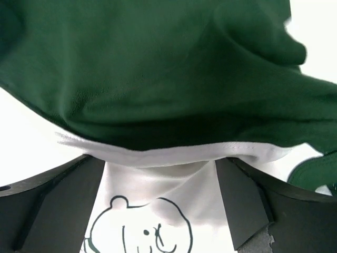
Report the depth value at the bunched green sleeve at (158, 69).
A: 9.9 inches B: 5.4 inches
Answer: B: 5.4 inches
Report the depth value at point (51, 130).
A: 5.7 inches B: 11.4 inches
Answer: A: 5.7 inches
Report the depth value at point (125, 164).
A: 11.3 inches B: 5.8 inches
Answer: B: 5.8 inches
